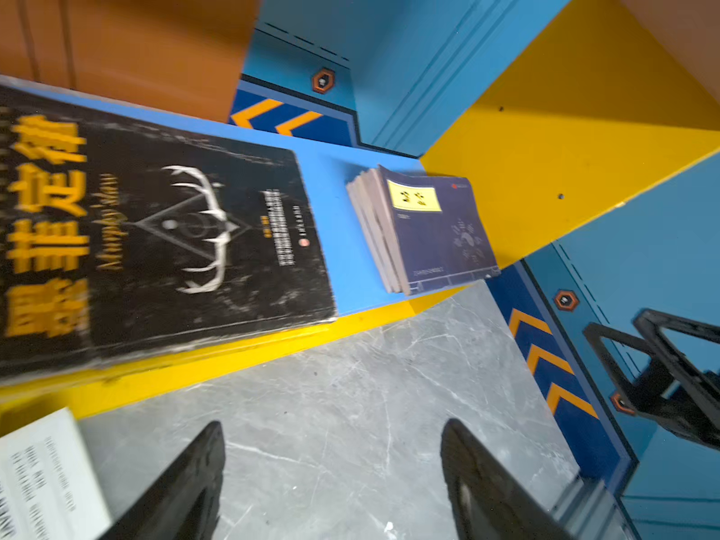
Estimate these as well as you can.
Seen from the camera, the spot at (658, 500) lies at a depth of 60 cm.
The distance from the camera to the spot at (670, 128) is 30 cm.
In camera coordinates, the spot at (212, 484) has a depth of 8 cm.
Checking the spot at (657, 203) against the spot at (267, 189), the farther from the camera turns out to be the spot at (657, 203).
